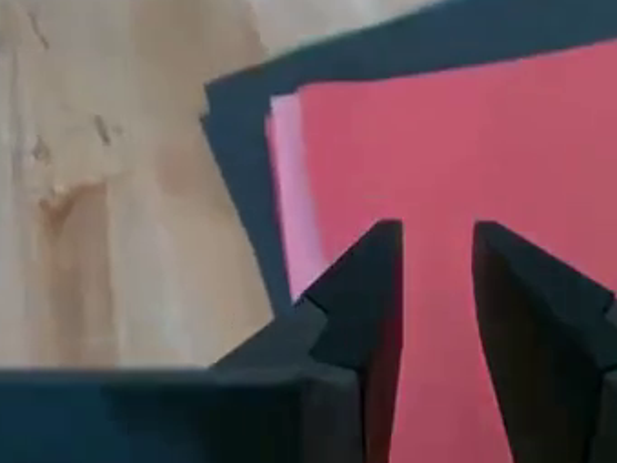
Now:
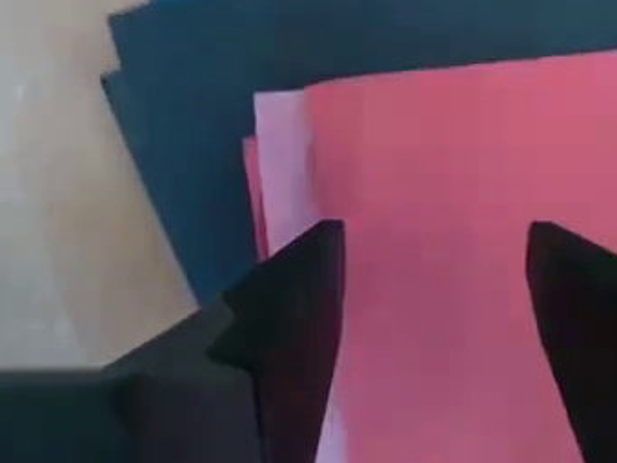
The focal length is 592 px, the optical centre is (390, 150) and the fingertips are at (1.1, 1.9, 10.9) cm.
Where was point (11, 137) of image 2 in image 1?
[153, 154]
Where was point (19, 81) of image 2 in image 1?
[160, 126]
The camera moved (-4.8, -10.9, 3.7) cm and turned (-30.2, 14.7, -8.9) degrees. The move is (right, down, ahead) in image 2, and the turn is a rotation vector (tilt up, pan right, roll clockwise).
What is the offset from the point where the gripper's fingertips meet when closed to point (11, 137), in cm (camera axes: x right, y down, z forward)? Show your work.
Match in image 1: (153, 154)
Lens distortion: small
Without the rotation = (153, 154) rotated by (30.2, -14.7, 8.9) degrees = (-89, -292)
Shift in y = -292 − 137 = -429 px
Pixels from centre = -292 − 150 = -442 px
Depth = (focal length × move down − pixels from centre × move ahead) ÷ shift = (592 × (-10.9) − (-442) × 3.7) ÷ (-429) = (-6452.8 − (-1635.4)) ÷ (-429) = -4817.4 ÷ (-429) = 11.2 cm
Right of the camera = (x − centre x) × depth ÷ focal length = (11 − 390) × 11.2 ÷ 592 = -7.2 cm
Down from the camera = (y − centre y) × depth ÷ focal length = (137 − 150) × 11.2 ÷ 592 = -0.2 cm
From the fingertips = (right, down, depth) − fingertips = (-7.2, -0.2, 11.2) − (1.1, 1.9, 10.9) = (-8.3, -2.1, 0.3) cm
Would closing now pinch that exact spot? no
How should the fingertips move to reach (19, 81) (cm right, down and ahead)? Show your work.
Match in image 1: (160, 126)
Lens distortion: small
Without the rotation = (160, 126) rotated by (30.2, -14.7, 8.9) degrees = (-84, -338)
Shift in y = -338 − 81 = -419 px
Pixels from centre = -338 − 150 = -488 px
Depth = (focal length × move down − pixels from centre × move ahead) ÷ shift = (592 × (-10.9) − (-488) × 3.7) ÷ (-419) = (-6452.8 − (-1805.6)) ÷ (-419) = -4647.2 ÷ (-419) = 11.1 cm
Right of the camera = (x − centre x) × depth ÷ focal length = (19 − 390) × 11.1 ÷ 592 = -7.0 cm
Down from the camera = (y − centre y) × depth ÷ focal length = (81 − 150) × 11.1 ÷ 592 = -1.3 cm
From the fingertips = (right, down, depth) − fingertips = (-7.0, -1.3, 11.1) − (1.1, 1.9, 10.9) = (-8.1, -3.2, 0.2) cm
Would closing now pinch that exact spot? no
